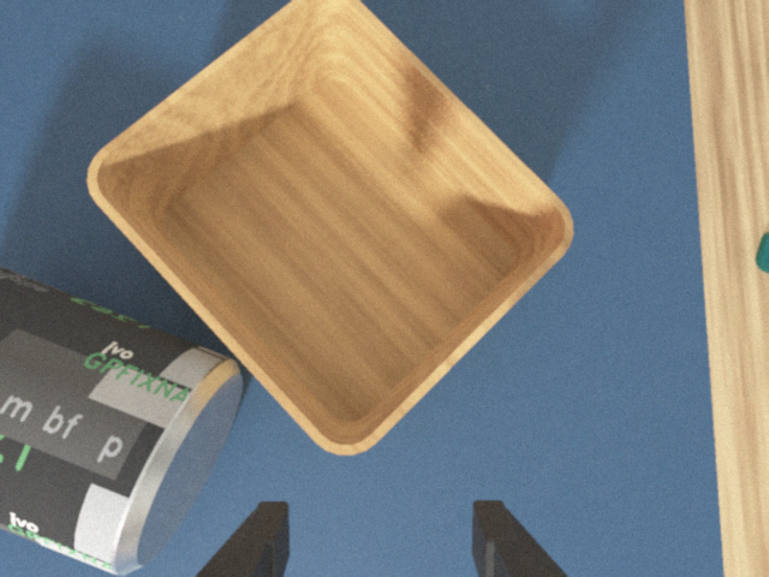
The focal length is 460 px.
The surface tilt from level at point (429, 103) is 90 degrees.
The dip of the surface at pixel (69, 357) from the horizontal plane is 37 degrees.
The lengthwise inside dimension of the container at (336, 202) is 13 cm.
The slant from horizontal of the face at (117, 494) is 6 degrees.
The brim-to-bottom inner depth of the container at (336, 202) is 5 cm.
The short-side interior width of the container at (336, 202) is 11 cm.
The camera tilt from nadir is 9 degrees.
